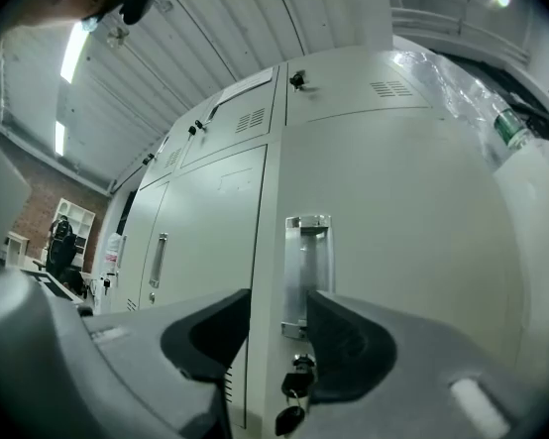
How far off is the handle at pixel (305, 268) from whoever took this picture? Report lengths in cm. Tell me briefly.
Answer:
Its depth is about 12.8 cm.
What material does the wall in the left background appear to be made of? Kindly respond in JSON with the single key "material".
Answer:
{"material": "brick"}
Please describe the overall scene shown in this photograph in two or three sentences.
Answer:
The photograph shows a wide-angle, upward view of pale cabinets with vents, handles and locks, seen from behind the two dark-tipped jaws of a gripper. Above them is a white ribbed ceiling with bright strip lights. A brick wall and a white shelving unit are visible in the background on the left.
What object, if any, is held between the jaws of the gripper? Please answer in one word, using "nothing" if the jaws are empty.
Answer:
Nothing
